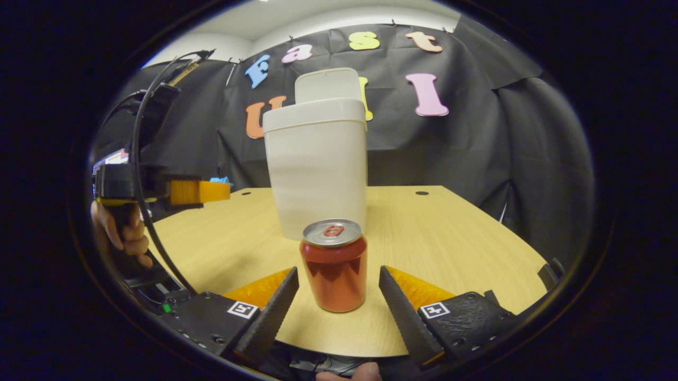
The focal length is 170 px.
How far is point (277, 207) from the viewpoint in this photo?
33.8 centimetres

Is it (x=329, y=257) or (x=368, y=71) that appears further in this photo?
(x=368, y=71)

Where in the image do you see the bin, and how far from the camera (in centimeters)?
(318, 169), 29.1 centimeters

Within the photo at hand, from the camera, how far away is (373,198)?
0.619m

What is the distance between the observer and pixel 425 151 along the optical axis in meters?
0.690

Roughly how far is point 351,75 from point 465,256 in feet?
1.841

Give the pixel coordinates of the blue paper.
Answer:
(220,180)

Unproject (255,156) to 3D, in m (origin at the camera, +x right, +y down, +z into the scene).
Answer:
(-0.548, -0.289, 0.941)

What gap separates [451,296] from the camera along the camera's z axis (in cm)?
7.7

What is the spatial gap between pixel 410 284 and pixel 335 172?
231 mm

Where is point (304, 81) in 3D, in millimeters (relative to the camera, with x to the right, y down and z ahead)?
(-113, -392, 386)

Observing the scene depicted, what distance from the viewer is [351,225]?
0.161 meters

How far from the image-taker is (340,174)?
29.1 centimetres

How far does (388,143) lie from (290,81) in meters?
0.759

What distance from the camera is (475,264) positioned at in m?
0.190

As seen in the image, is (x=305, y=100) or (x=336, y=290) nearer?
(x=336, y=290)

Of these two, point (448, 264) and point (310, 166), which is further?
point (310, 166)

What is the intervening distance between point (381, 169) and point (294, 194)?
0.560 meters

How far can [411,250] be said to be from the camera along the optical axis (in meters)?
0.272

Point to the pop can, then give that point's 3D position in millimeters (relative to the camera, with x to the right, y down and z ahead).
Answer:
(334, 267), at (-6, 67, 129)
